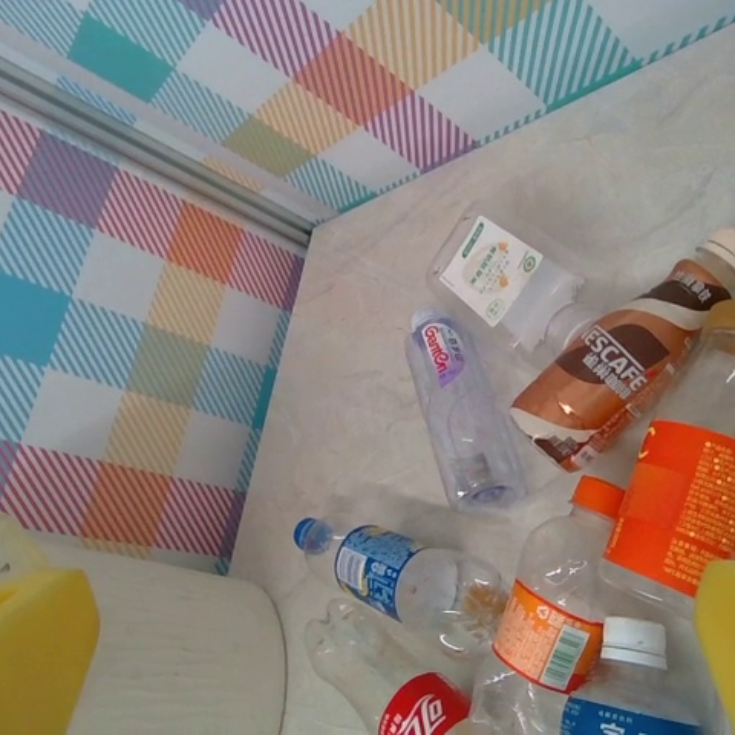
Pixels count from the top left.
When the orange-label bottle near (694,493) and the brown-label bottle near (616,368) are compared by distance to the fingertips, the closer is the orange-label bottle.
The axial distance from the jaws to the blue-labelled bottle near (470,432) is twenty-nine centimetres.
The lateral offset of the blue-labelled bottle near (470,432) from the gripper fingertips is six centimetres right.
